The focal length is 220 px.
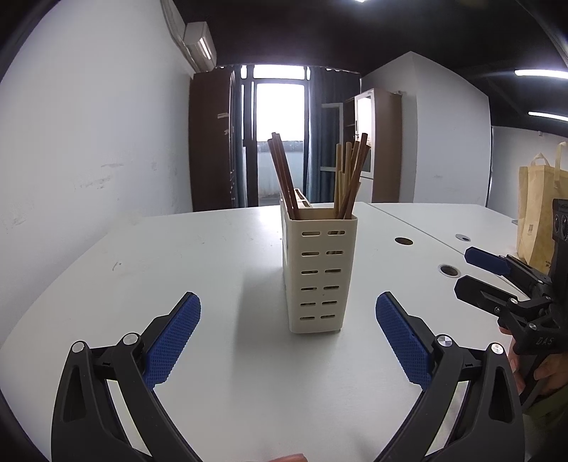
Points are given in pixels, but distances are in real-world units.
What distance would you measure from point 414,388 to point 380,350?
75mm

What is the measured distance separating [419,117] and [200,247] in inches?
94.98

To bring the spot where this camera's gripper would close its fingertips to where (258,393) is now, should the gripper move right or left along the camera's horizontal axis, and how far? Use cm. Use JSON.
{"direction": "left", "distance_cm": 3.1}

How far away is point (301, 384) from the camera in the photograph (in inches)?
7.83

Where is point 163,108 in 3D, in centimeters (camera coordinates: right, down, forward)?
(-92.0, -93.5, 122.1)

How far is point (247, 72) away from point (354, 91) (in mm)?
1673

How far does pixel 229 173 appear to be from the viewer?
214.9 cm

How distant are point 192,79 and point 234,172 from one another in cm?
132.1

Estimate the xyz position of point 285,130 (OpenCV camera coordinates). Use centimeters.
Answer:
(-2.5, -157.7, 305.3)

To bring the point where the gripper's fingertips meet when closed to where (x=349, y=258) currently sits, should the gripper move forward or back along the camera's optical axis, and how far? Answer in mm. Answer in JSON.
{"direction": "forward", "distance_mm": 106}

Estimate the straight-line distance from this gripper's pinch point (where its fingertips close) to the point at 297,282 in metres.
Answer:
0.11

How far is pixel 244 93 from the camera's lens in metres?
2.73

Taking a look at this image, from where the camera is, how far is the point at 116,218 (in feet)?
2.55

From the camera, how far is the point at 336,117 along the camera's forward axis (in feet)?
9.17

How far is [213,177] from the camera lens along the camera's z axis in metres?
2.12

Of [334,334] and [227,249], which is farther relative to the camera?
[227,249]

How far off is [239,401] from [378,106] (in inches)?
101.80

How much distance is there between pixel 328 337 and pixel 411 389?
0.14 m

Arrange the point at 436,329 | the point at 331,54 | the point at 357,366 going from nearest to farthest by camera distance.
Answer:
1. the point at 357,366
2. the point at 436,329
3. the point at 331,54

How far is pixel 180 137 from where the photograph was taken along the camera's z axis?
1.69 meters

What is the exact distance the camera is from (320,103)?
276.0 cm

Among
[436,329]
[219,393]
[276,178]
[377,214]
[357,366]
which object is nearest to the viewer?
[219,393]

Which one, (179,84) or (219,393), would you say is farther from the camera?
(179,84)

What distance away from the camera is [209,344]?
0.822 feet

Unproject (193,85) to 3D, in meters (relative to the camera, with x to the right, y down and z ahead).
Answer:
(-0.983, -1.552, 1.723)

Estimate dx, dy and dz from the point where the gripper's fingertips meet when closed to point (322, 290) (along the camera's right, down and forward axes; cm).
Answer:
(4.2, 3.0, 11.7)

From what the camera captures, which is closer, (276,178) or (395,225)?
(395,225)
